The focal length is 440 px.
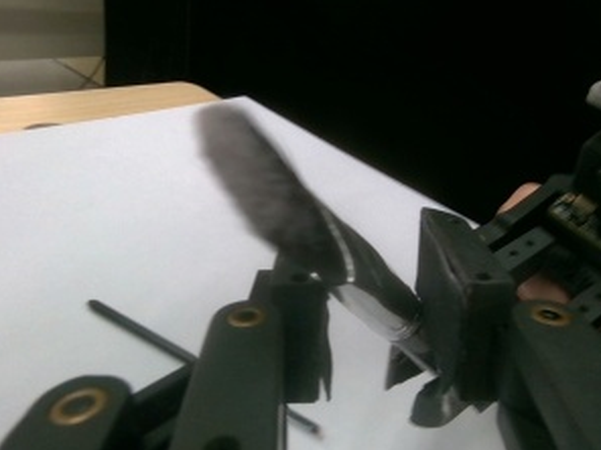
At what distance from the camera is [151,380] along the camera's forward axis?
235mm

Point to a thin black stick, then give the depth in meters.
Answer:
(145,335), 0.253 meters

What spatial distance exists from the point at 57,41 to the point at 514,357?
1836mm

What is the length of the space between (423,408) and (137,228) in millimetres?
252

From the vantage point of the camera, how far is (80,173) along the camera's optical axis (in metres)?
0.360

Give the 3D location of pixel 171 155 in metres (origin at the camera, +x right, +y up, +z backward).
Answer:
(-0.121, 0.066, -0.424)

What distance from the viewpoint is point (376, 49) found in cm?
99.2

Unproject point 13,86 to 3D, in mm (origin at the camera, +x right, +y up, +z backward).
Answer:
(-1123, 547, -1792)

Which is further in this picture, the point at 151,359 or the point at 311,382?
the point at 151,359

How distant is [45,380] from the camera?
22.0 cm

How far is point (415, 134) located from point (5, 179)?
33.06 inches

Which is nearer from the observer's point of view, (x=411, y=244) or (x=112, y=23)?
(x=411, y=244)

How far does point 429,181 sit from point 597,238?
873mm

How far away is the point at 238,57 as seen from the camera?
1268 mm

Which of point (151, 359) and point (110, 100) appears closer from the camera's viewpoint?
point (151, 359)

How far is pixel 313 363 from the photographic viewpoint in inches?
3.17

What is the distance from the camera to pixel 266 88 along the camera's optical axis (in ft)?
4.050

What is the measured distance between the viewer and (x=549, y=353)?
0.060m
